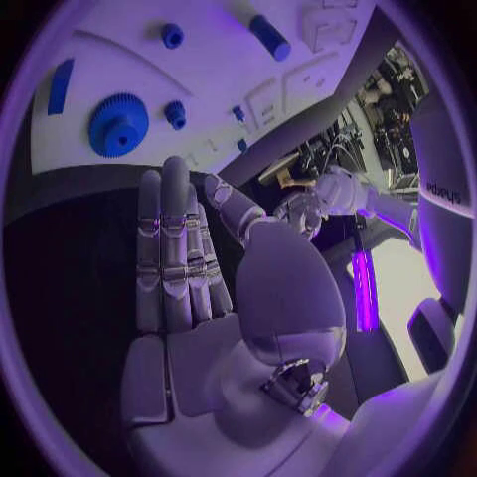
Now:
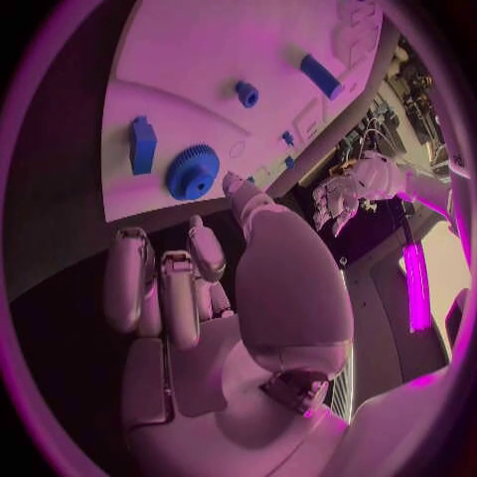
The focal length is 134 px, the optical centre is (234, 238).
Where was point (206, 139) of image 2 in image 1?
[133, 88]
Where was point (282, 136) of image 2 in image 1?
[232, 110]
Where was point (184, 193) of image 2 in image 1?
[104, 146]
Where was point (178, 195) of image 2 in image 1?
[98, 148]
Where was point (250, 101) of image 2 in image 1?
[173, 42]
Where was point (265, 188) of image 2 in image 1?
[216, 170]
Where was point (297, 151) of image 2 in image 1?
[251, 136]
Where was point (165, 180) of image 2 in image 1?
[88, 130]
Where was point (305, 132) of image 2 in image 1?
[260, 115]
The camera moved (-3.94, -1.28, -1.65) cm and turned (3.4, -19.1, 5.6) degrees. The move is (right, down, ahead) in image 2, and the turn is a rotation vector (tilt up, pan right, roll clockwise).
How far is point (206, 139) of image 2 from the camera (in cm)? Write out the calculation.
In image 1: (133, 88)
Lens distortion: too large to triangulate
Depth: about 11.3 cm
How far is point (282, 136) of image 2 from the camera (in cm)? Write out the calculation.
In image 1: (232, 110)
Lens distortion: too large to triangulate
Depth: about 18.9 cm
